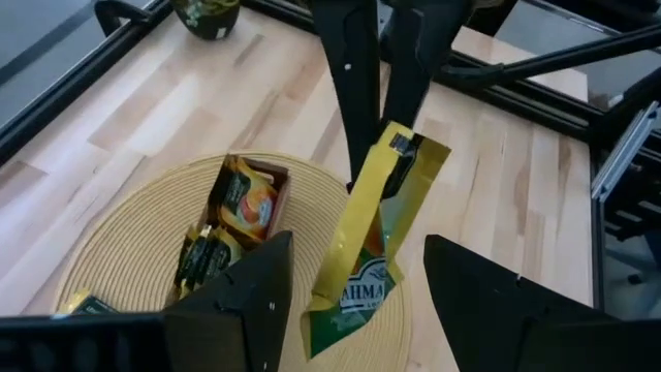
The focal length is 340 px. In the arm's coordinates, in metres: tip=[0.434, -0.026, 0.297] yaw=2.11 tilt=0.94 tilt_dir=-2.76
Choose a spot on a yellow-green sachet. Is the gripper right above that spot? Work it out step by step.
Yellow-green sachet: at (358, 275)
Spot straight below the gripper: (364, 247)
Error right in the picture: about -0.002 m
Error up in the picture: about -0.009 m
Picture right, in the arm's axes = (cos(yaw), sin(yaw)) = (cos(2.11), sin(2.11)) = (-0.513, 0.858)
Picture up, in the arm's axes = (-sin(yaw), cos(yaw)) = (-0.858, -0.513)
Move = error right * picture right + error up * picture up = -0.002 * (-0.513, 0.858) + (-0.009) * (-0.858, -0.513) = (0.009, 0.003) m
Target = tip + move = (0.434, -0.026) + (0.009, 0.003) = (0.443, -0.023) m
Distance to move = sqrt(0.009^2 + 0.003^2) = 0.009 m
Lined up (within 0.02 m)? 0.009 < 0.02, so yes
